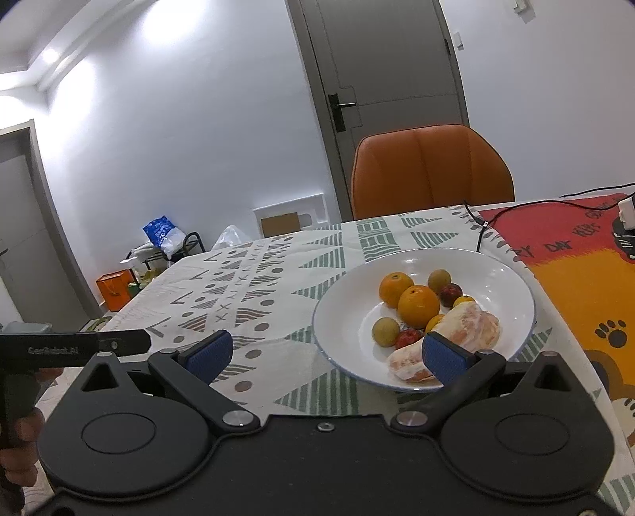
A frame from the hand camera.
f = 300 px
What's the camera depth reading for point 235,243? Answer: 1.69 m
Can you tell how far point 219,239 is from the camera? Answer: 1.74 m
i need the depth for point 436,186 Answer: 0.78 m
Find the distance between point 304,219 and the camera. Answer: 1.79 m
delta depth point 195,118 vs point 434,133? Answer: 0.82 m
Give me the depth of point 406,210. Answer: 0.77 m
